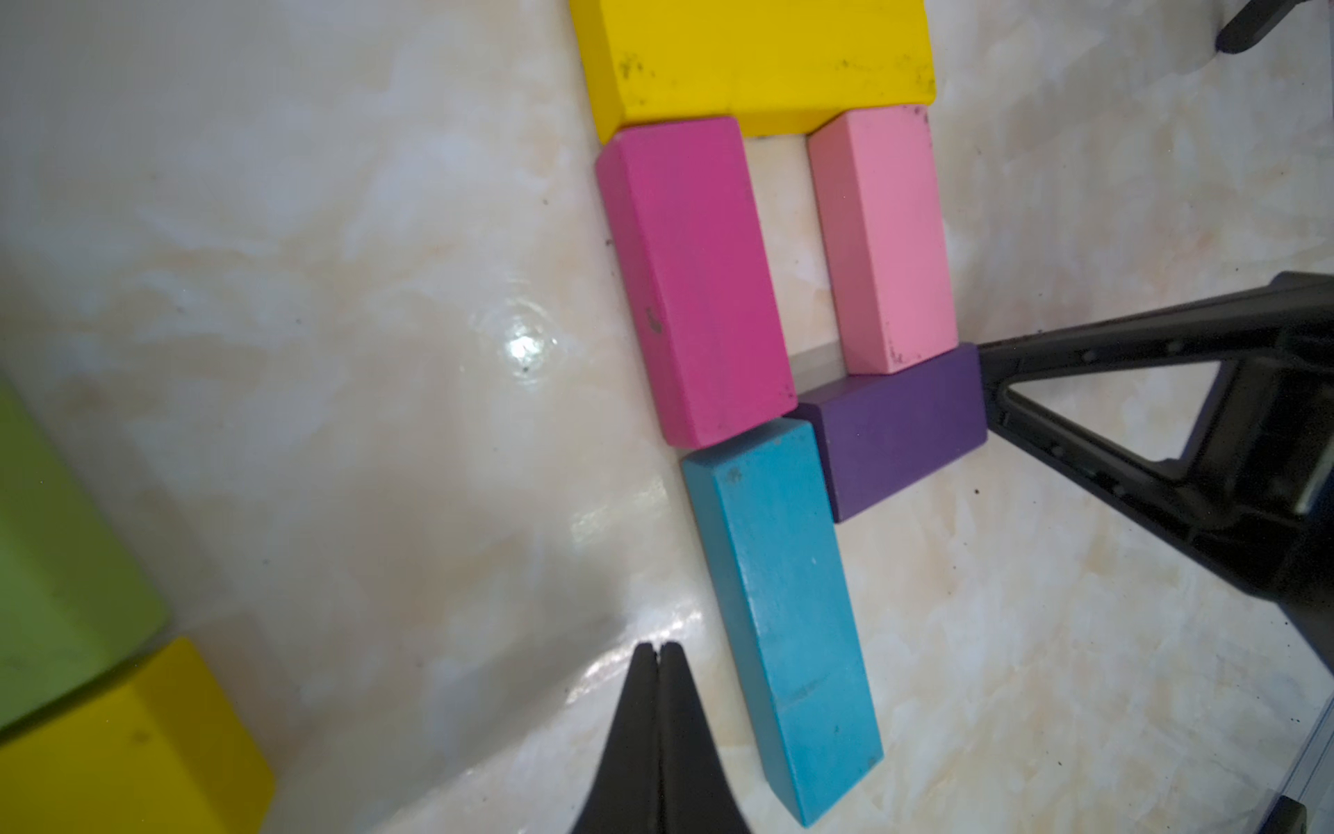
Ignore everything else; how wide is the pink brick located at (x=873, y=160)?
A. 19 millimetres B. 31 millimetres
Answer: B.
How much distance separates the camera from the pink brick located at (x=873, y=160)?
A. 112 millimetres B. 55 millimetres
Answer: A.
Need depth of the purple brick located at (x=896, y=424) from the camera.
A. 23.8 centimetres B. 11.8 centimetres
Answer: B.
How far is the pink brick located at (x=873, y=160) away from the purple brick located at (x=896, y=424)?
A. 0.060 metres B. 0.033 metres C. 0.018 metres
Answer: A.
